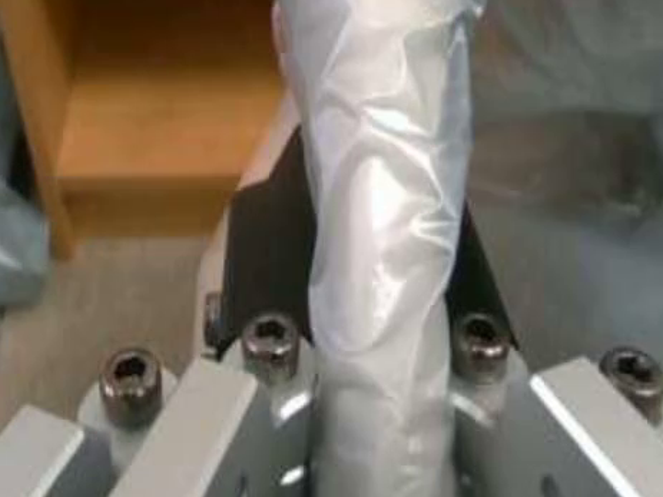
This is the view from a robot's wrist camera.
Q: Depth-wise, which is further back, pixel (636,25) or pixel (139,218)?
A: pixel (139,218)
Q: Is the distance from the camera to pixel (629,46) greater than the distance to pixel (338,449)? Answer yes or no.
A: yes
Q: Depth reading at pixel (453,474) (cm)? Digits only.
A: 10.2
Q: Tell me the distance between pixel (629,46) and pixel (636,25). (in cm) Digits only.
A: 0.5
